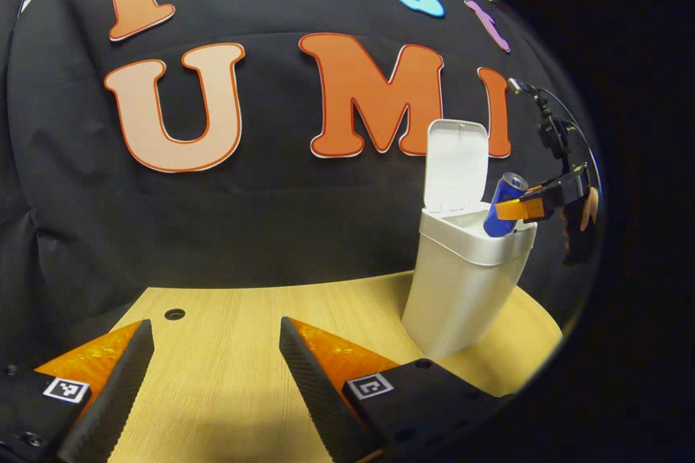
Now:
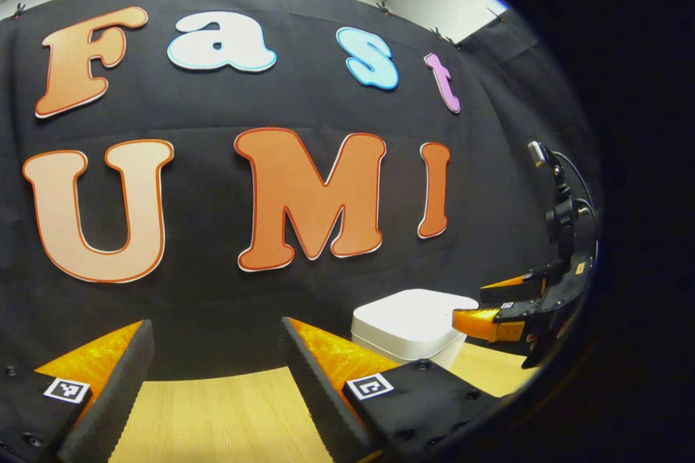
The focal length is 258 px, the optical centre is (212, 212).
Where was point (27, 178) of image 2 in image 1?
[109, 89]
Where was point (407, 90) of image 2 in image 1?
[454, 21]
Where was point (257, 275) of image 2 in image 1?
[329, 163]
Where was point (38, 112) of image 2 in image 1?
[112, 37]
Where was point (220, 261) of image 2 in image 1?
[293, 147]
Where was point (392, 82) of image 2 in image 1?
[438, 11]
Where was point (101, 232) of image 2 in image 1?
[181, 124]
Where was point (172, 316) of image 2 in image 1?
[248, 204]
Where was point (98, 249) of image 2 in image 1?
[178, 139]
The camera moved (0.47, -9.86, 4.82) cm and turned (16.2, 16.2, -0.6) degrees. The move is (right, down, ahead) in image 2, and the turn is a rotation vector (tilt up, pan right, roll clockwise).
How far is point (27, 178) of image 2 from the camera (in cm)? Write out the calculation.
In image 1: (109, 89)
Lens distortion: too large to triangulate
Estimated depth ≈ 41.7 cm
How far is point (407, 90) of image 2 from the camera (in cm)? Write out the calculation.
In image 1: (454, 21)
Lens distortion: too large to triangulate
Estimated depth ≈ 48.6 cm
